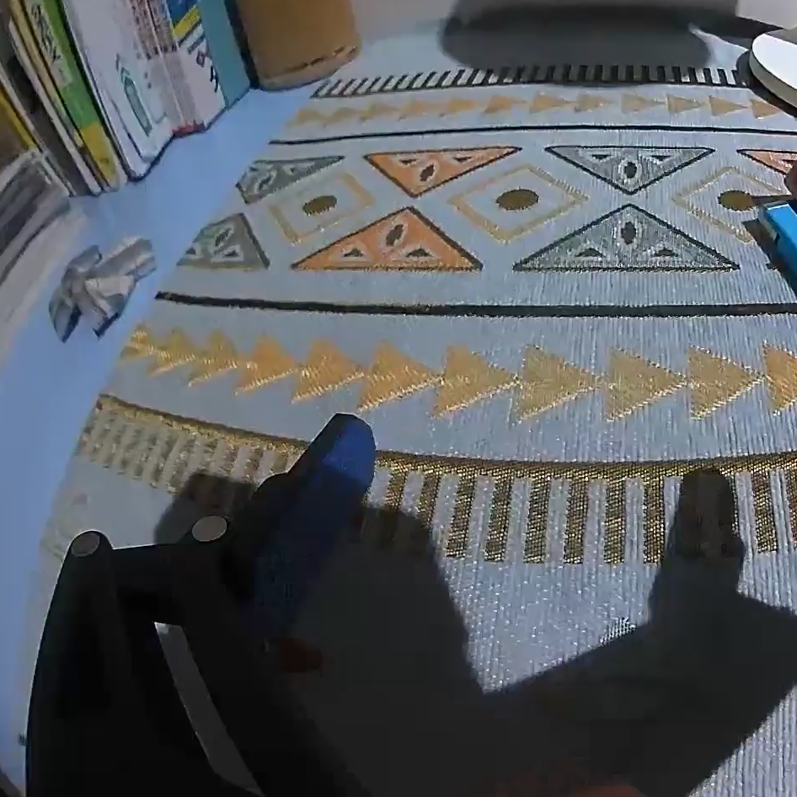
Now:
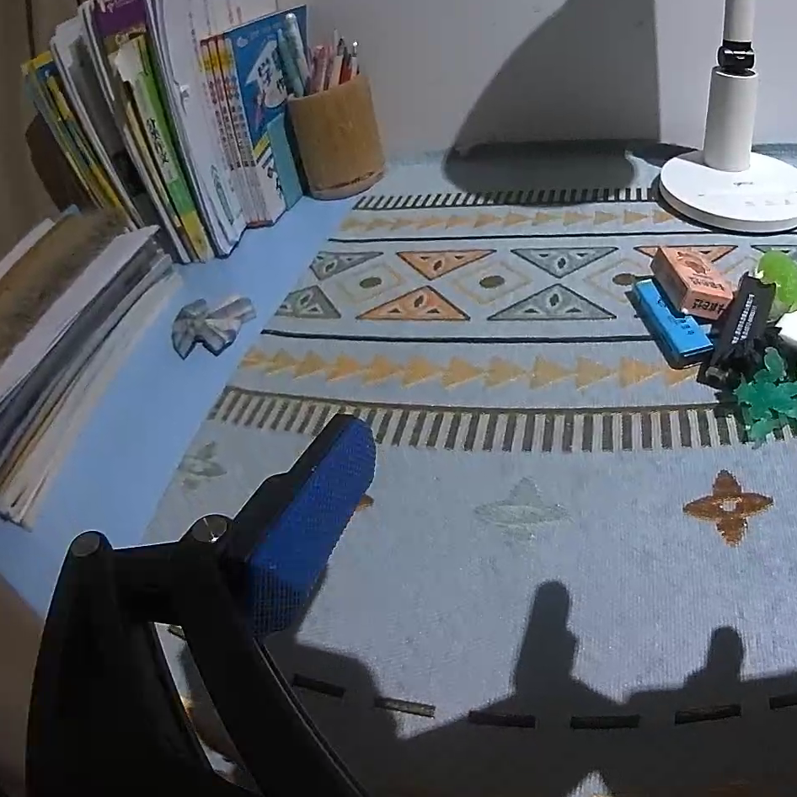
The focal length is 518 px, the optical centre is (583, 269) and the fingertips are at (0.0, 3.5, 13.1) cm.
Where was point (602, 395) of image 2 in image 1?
[741, 427]
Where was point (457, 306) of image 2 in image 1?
[458, 243]
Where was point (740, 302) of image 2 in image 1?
out of view
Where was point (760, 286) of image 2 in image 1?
out of view
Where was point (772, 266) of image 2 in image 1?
out of view
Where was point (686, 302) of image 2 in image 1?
out of view
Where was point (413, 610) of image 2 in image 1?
out of view
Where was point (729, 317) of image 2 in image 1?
out of view
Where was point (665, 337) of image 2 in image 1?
out of view
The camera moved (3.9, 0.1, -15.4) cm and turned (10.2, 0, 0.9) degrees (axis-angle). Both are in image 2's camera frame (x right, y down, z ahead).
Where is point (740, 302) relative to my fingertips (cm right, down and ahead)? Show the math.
Match in image 1: out of view, so can't triangulate
Estimated depth ≈ 31.9 cm
Right of the camera ≈ 10.0 cm
Down from the camera ≈ 2.1 cm
From the fingertips = (right, down, depth) - fingertips = (10.0, 2.1, 31.9) - (0.0, 3.5, 13.1) = (10.0, -1.4, 18.8) cm
Between the fingers? no
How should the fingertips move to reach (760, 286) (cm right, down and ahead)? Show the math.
Match in image 1: out of view, so can't triangulate
Estimated depth ≈ 32.6 cm
Right of the camera ≈ 11.6 cm
Down from the camera ≈ 1.1 cm
From the fingertips = (right, down, depth) - fingertips = (11.6, 1.1, 32.6) - (0.0, 3.5, 13.1) = (11.6, -2.4, 19.5) cm
Between the fingers? no
